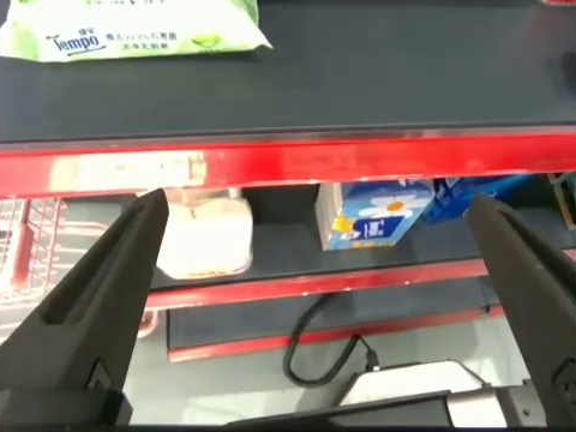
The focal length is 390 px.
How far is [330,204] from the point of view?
622 millimetres

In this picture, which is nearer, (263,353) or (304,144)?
(304,144)

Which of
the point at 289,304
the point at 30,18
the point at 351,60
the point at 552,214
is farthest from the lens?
the point at 289,304

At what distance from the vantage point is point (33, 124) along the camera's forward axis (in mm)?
305

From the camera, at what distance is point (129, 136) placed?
0.308 meters

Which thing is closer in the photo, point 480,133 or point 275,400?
point 480,133

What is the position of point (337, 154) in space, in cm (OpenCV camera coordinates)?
(4.2, -5.1, 33.0)

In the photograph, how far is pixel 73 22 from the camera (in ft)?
0.964

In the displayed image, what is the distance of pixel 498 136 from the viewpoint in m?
0.336

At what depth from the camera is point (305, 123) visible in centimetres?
32.3

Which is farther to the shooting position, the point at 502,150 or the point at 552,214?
the point at 552,214

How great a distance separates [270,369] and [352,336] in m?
0.248

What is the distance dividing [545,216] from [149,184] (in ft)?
2.530

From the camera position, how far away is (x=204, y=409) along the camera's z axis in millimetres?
1056

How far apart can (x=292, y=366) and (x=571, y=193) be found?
794mm

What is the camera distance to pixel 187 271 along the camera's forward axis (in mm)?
644

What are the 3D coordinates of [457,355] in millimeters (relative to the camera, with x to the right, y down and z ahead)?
(497, 410, 1136)

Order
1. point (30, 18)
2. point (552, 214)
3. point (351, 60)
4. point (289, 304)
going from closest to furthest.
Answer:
1. point (30, 18)
2. point (351, 60)
3. point (552, 214)
4. point (289, 304)

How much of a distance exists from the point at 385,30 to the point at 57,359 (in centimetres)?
38.1

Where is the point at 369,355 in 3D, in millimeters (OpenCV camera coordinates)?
(217, 376, 1048)

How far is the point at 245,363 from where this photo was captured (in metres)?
1.103

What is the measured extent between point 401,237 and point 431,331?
0.544m

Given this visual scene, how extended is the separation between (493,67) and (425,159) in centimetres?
11.2
